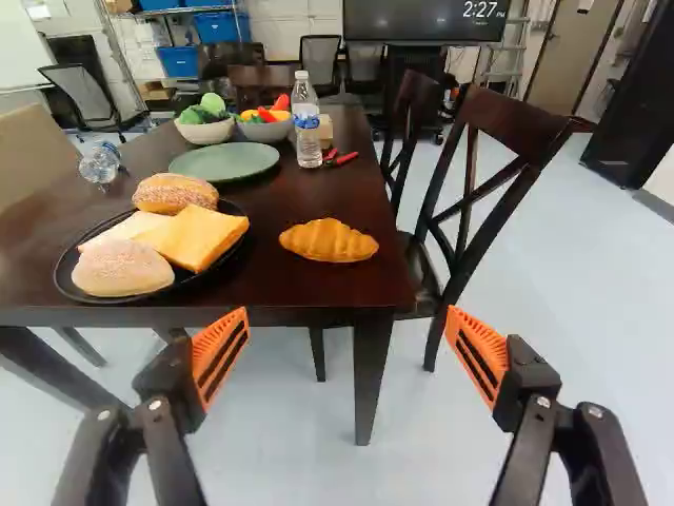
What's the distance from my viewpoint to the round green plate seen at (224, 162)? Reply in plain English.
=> The camera is 64.0cm from the round green plate seen at (224, 162).
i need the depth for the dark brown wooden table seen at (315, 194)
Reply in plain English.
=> It's 51.4cm away.
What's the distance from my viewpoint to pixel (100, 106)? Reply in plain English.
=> Looks like 218.7cm.
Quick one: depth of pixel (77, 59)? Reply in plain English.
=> Close to 309.8cm.
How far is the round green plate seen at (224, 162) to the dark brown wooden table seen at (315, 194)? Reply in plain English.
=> Approximately 29.8cm.
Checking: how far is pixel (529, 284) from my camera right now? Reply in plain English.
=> Depth: 127.3cm.
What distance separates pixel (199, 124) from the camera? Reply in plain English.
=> I'd say 69.1cm.
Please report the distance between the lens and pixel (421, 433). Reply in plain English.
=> About 78.8cm.
